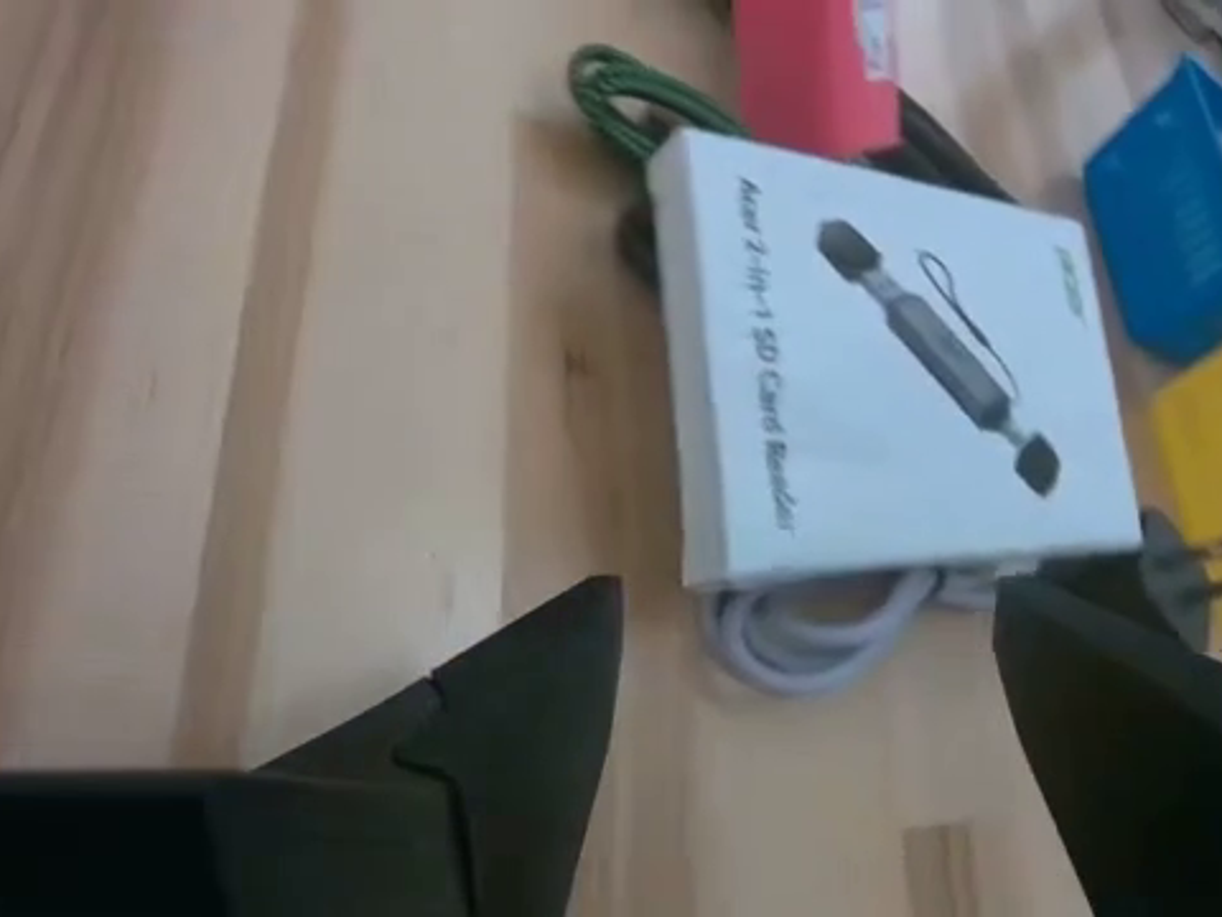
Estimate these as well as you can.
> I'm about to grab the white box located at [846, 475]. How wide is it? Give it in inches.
3.3
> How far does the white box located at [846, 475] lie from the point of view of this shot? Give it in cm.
15.7
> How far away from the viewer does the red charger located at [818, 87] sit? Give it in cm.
19.9
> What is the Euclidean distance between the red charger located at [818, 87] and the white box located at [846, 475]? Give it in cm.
10.2
